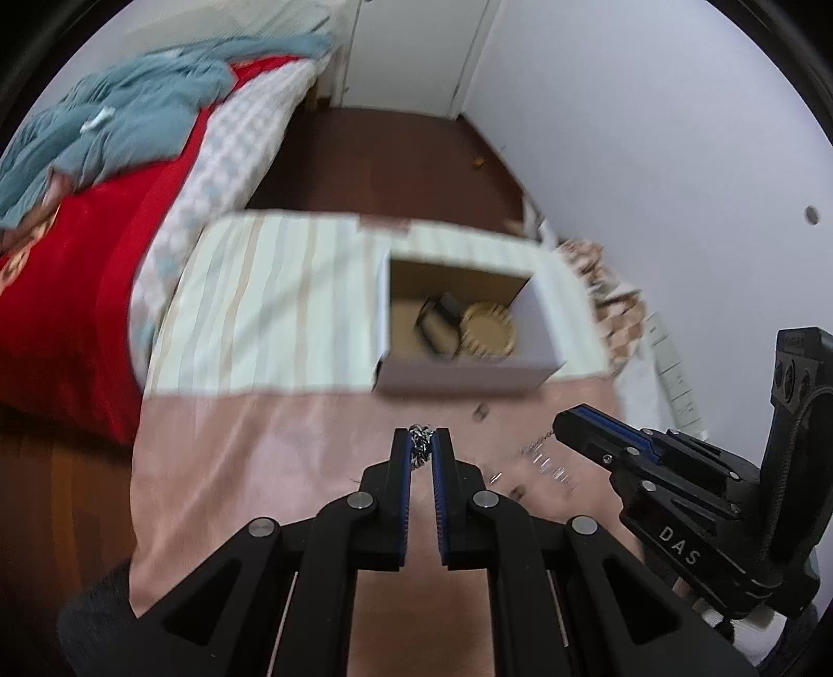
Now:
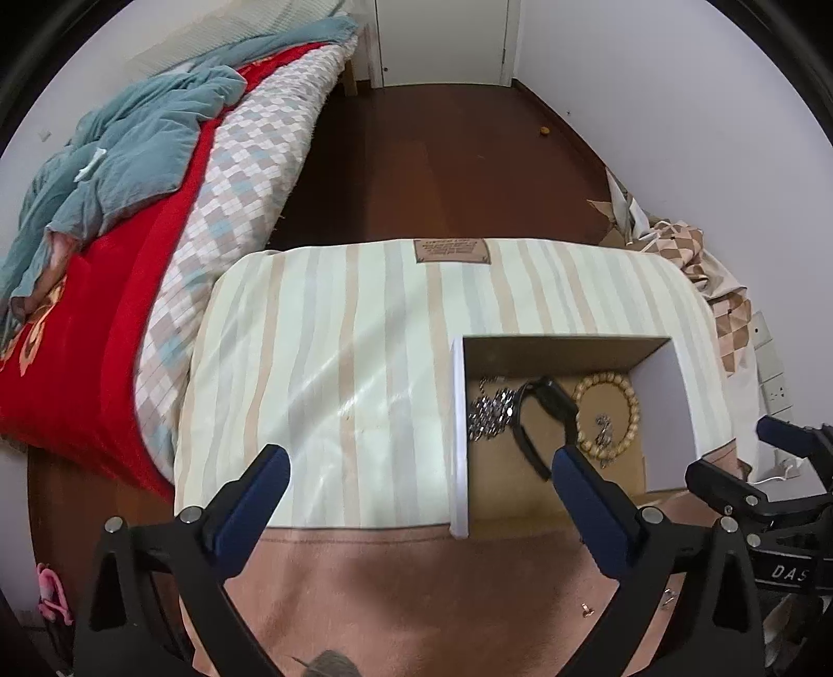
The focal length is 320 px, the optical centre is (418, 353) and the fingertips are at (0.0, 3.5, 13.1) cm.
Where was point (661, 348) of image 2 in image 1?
[528, 282]
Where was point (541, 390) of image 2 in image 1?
[440, 303]
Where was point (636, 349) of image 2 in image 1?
[510, 284]
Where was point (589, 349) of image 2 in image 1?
[475, 283]
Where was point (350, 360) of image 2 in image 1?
[308, 280]
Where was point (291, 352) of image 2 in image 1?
[265, 273]
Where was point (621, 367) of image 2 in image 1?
[503, 301]
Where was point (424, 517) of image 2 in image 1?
[353, 380]
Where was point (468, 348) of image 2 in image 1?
[391, 265]
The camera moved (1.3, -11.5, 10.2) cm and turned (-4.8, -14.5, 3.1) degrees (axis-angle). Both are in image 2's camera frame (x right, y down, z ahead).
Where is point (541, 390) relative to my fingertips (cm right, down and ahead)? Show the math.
Same point in image 1: (440, 303)
Lens distortion: small
Without the rotation = (440, 303) rotated by (4.8, 14.5, -3.1) degrees = (522, 268)
Shift in y = 268 − 390 = -122 px
Pixels from centre = 268 − 353 = -85 px
Depth = (focal length × move down − pixels from centre × move ahead) ÷ shift = (320 × (-11.5) − (-85) × 10.2) ÷ (-122) = (-3680 − (-867)) ÷ (-122) = -2813 ÷ (-122) = 23.1 cm
Right of the camera ≈ 9.3 cm
Down from the camera ≈ 2.8 cm
Offset = (right, down, depth) − fingertips = (9.3, 2.8, 23.1) − (0.0, 3.5, 13.1) = (9.3, -0.7, 10.0) cm
Between the fingers? no
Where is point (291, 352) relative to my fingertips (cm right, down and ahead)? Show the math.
Same point in image 1: (265, 273)
Lens distortion: too large to triangulate
Estimated depth ≈ 26.2 cm
Right of the camera ≈ -11.0 cm
Down from the camera ≈ -0.1 cm
Offset = (right, down, depth) − fingertips = (-11.0, -0.1, 26.2) − (0.0, 3.5, 13.1) = (-11.0, -3.6, 13.1) cm
Between the fingers? no
